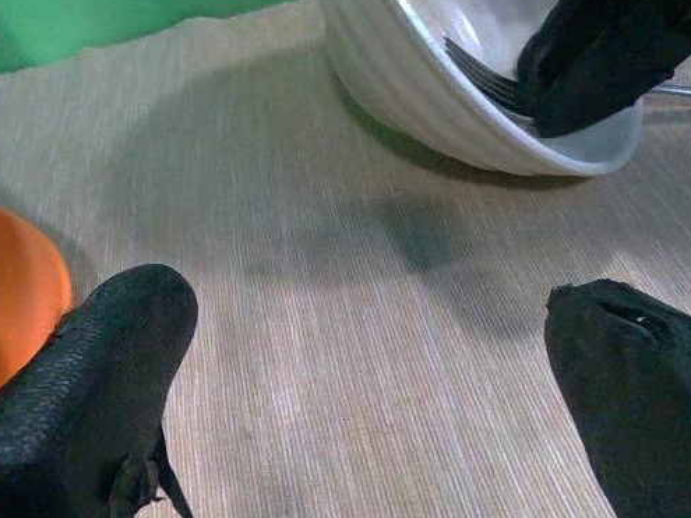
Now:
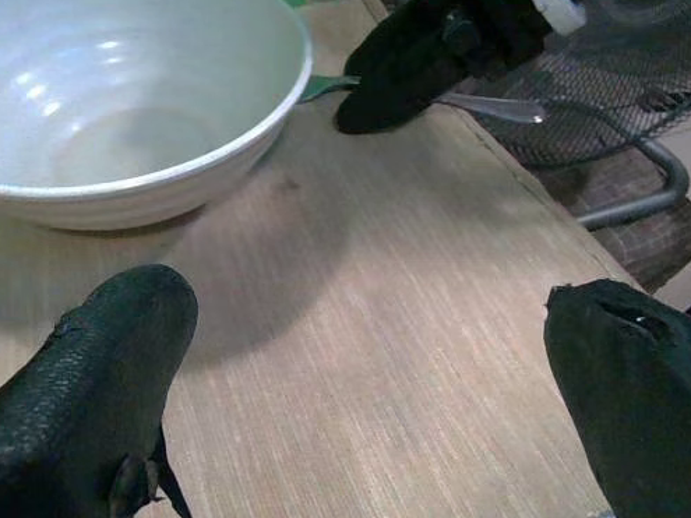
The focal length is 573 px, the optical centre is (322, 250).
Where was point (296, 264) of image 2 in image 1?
[542, 213]
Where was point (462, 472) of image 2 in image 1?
out of view
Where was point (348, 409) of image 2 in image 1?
hidden
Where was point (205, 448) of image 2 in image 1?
[450, 399]
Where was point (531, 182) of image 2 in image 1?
out of view
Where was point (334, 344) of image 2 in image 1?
hidden
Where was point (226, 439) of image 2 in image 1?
[472, 392]
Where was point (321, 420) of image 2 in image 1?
hidden
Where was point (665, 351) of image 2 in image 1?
on the gripper
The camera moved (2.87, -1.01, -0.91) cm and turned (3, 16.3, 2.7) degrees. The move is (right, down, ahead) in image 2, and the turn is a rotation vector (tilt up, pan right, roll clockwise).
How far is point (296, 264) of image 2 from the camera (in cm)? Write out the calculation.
Match in image 1: (542, 213)
Lens distortion: small
With the camera's turn undone = (542, 213) rotated by (-3, -16.3, -2.7) degrees = (368, 239)
Disparity in x = 368 − 296 = 72 px
Pixels from centre = 368 − 322 = 46 px
Depth = (focal length × move right − pixels from centre × move ahead) / disparity = (573 × 2.87 − 46 × (-0.91)) / 72 = (1644.51 − (-41.86)) / 72 = 1686.37 / 72 = 23.4 cm
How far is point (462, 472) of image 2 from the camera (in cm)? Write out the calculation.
Match in image 1: out of view, so can't triangulate
Depth by eye ≈ 18.0 cm
